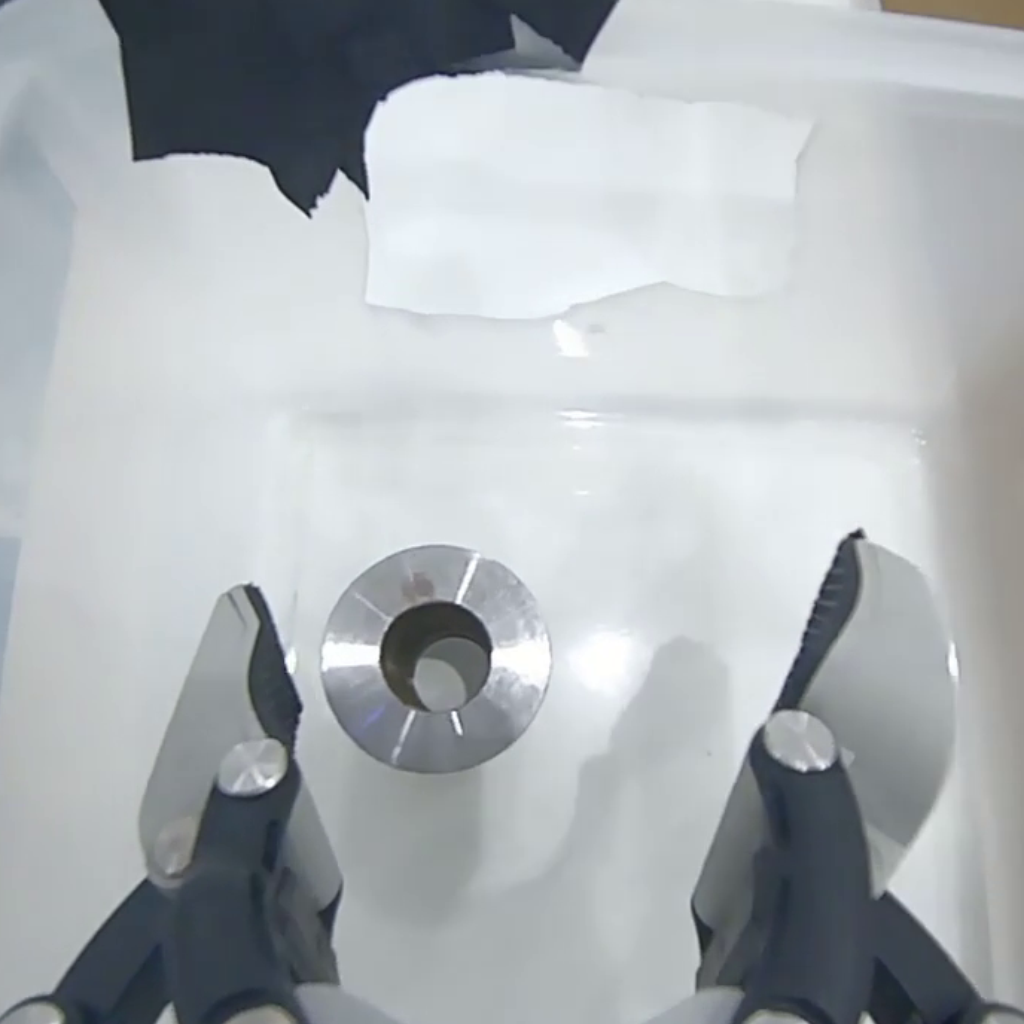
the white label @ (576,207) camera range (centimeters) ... 12
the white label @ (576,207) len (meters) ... 0.07
